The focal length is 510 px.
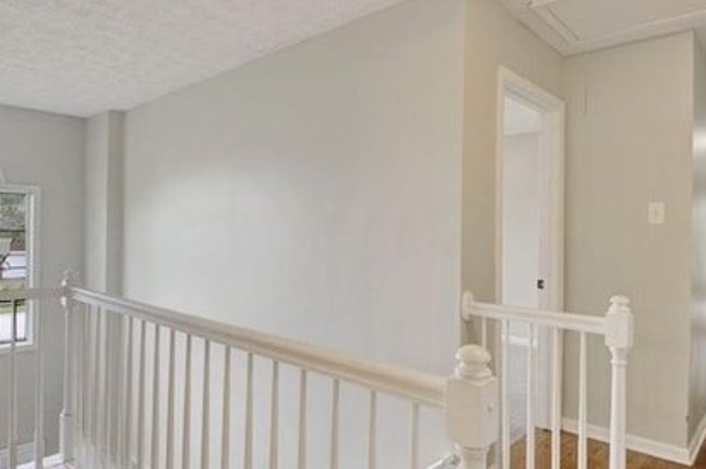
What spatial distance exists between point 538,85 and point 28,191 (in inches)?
186

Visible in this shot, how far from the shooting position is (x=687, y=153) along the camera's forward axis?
2.78m

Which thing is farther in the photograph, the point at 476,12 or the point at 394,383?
the point at 476,12

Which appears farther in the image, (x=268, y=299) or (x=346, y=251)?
(x=268, y=299)

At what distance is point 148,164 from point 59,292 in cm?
221

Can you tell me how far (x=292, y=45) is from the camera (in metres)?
3.29

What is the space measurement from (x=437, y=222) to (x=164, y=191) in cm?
291

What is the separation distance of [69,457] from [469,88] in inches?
112

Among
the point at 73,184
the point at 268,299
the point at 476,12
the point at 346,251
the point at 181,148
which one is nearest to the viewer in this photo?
the point at 476,12

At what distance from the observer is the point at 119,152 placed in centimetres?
508

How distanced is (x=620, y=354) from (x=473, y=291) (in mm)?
763

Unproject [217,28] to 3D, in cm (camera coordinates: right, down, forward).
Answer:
(-80, -122, 306)

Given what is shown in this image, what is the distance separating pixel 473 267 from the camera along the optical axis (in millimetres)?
2457

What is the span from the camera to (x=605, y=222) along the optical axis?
3061mm

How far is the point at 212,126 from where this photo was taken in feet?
13.1

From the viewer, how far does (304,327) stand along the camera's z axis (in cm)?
317

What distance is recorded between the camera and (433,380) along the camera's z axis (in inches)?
42.5

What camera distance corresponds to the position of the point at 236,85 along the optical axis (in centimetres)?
377

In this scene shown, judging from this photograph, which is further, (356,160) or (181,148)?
(181,148)

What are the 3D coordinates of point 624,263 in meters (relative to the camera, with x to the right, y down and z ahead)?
(1.58, 0.17, 2.99)

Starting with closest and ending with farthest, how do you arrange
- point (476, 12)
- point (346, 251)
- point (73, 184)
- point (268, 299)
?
point (476, 12) < point (346, 251) < point (268, 299) < point (73, 184)

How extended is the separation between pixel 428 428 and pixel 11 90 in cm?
432

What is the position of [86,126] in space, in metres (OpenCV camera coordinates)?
(-2.77, -1.13, 5.39)
